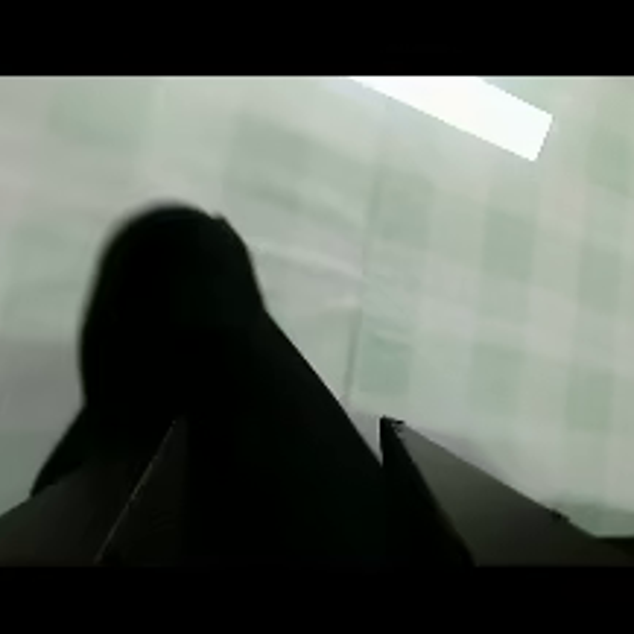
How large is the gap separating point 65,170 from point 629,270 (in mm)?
339

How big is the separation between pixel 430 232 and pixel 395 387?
0.08 m

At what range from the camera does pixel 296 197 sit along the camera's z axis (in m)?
0.33

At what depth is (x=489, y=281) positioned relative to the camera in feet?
1.26

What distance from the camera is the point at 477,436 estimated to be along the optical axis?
0.37 metres

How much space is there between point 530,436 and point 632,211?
0.533ft

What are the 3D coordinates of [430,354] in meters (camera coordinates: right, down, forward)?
(0.058, 0.019, 0.360)

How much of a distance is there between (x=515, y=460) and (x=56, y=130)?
28.3cm

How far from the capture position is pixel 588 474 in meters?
0.41

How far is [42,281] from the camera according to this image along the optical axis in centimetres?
26.5

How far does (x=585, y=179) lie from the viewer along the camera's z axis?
42.6 cm

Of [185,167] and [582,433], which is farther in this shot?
[582,433]

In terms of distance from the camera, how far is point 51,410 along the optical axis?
26.4cm

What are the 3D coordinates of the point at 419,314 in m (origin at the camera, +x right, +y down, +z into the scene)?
(0.052, -0.001, 0.358)

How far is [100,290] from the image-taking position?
0.907 ft

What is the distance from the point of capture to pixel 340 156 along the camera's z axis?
1.112 ft

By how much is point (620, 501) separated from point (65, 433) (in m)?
0.33

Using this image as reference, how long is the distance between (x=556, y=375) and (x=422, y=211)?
12.8cm

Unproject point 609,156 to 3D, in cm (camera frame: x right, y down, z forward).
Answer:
(17.9, -9.9, 43.9)

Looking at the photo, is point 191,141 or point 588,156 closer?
point 191,141
